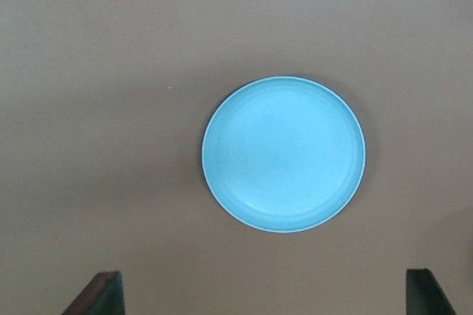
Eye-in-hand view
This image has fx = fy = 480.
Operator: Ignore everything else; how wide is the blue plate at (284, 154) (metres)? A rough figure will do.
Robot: 0.20 m
